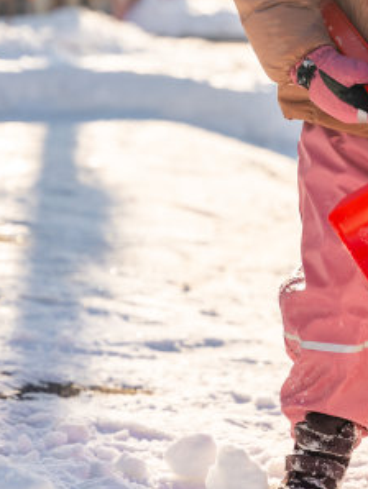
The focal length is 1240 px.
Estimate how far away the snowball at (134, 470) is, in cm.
225.4
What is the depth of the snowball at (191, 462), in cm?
229.9
